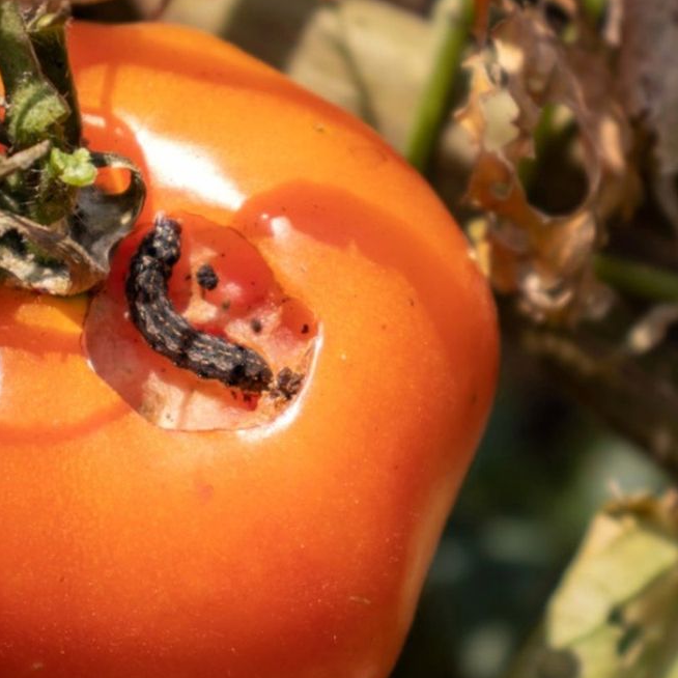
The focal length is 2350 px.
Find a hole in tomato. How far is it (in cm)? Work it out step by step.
Position in the image: (215, 309)
Endpoints: (85, 351), (313, 316)
Size in pixels = sqrt((313 - 85)^2 + (351 - 316)^2) = 231 px
Physical size: about 2.2 cm
Distance = focal length * physical size / size in pixels = 2350 * 2.2 / 231 = 22.4 cm
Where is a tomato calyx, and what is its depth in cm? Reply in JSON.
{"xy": [23, 193], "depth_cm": 21.7}
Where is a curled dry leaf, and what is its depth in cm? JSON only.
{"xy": [657, 18], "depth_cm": 29.1}
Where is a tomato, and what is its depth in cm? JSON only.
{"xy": [147, 458], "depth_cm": 21.3}
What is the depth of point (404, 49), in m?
0.316
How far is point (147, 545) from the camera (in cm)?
21.3
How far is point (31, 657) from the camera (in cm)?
22.0
